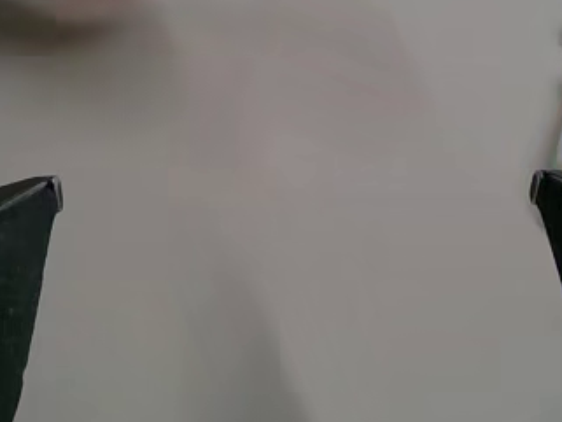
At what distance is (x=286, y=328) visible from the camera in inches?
7.25

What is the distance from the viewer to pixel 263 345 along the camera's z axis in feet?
0.587

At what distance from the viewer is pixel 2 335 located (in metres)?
0.081

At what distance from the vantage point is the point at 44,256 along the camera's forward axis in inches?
3.87

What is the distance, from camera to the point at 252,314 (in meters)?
0.186

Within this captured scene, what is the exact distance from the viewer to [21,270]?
88 mm
